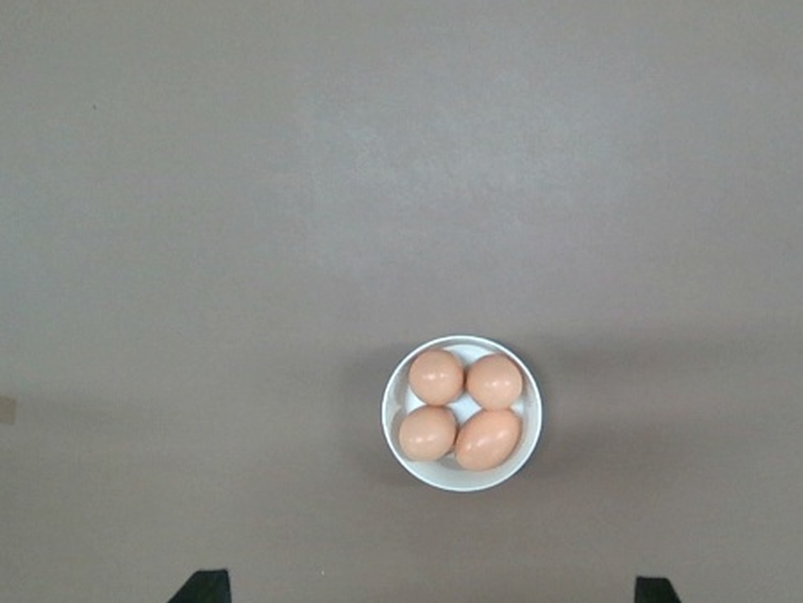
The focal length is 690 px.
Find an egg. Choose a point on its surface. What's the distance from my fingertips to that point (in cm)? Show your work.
Where the fingertips would meet: pixel (438, 589), depth ≈ 16.4 cm
Egg: pixel (489, 435), depth ≈ 50.6 cm
Forward = object depth - fingertip depth = 50.6 - 16.4 = 34.2 cm
Right of the fingertips ≈ 1.5 cm
Down from the fingertips ≈ 1.1 cm
Distance = sqrt(forward^2 + right^2 + down^2) = sqrt(34.2^2 + 1.5^2 + 1.1^2) = 34.3 cm
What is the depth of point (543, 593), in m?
0.58
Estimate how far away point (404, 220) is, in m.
0.54
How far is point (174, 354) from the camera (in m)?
0.55
